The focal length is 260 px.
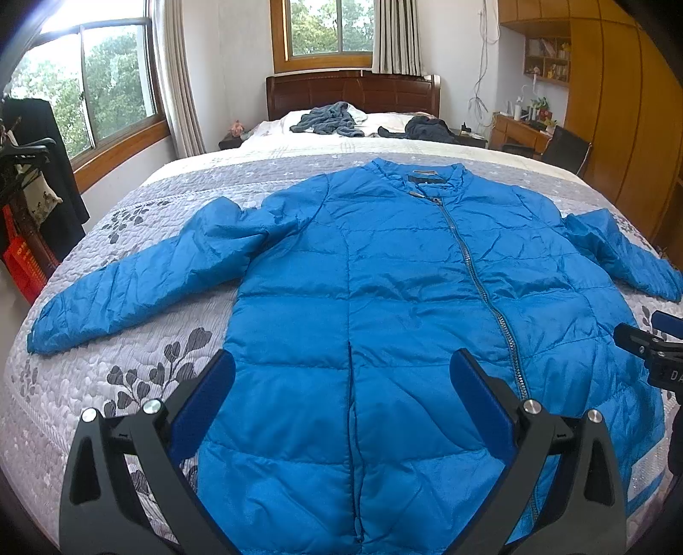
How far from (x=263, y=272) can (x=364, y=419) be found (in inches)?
6.41

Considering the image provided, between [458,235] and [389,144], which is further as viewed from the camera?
[389,144]

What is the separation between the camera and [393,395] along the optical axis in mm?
152

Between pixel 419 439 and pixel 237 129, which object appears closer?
pixel 419 439

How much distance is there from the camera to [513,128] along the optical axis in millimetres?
1871

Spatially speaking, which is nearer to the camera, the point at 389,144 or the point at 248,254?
the point at 248,254

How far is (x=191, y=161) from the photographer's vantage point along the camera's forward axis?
64.8 centimetres

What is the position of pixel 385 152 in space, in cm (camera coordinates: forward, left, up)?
(56.5, -9.9, 30.7)

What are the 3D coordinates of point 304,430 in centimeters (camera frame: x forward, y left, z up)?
(14.0, 2.4, -9.1)

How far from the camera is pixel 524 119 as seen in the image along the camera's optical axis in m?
1.928

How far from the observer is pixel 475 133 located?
2.315 metres

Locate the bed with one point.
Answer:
(128,384)

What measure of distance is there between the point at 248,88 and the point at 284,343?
9.698ft

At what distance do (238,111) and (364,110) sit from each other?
1.351m

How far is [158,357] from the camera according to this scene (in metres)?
0.195

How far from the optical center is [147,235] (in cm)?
36.8

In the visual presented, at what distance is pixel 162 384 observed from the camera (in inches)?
6.93

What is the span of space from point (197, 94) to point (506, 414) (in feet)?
8.409
